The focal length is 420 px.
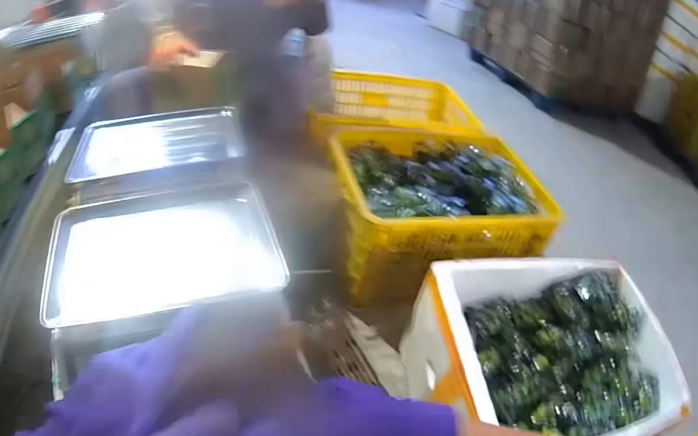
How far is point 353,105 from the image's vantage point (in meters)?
1.568

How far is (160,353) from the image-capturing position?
22.5 centimetres

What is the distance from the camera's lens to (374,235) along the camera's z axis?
34.15 inches

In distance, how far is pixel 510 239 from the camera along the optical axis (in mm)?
1022

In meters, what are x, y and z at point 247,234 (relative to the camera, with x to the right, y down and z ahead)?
(-0.147, 0.023, 0.591)

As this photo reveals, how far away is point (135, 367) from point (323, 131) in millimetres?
980

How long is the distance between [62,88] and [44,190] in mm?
319

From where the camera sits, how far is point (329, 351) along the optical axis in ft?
2.242

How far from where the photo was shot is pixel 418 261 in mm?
962

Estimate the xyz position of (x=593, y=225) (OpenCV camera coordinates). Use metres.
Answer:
(0.945, 0.000, 1.403)

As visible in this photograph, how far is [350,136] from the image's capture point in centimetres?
102.6

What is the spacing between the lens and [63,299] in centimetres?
43.9

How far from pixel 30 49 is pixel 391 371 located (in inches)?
49.68

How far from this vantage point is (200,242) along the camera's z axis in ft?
1.854

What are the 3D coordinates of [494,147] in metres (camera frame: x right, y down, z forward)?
(0.450, -0.224, 1.217)
